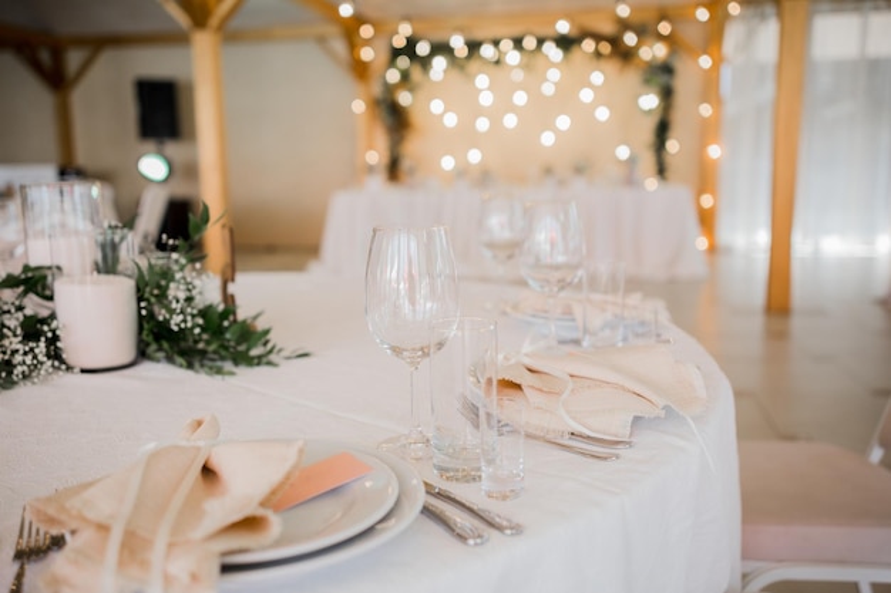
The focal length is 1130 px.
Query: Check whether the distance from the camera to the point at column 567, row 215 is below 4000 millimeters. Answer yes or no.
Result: Yes.
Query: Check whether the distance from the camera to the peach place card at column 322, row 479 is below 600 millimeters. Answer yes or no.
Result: No.
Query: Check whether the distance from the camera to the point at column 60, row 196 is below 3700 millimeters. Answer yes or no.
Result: Yes.
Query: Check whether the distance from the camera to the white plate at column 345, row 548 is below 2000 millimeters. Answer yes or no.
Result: Yes.
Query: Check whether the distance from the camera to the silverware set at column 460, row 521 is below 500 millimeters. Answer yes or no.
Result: No.
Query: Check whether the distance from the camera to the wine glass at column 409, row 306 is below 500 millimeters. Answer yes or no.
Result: No.
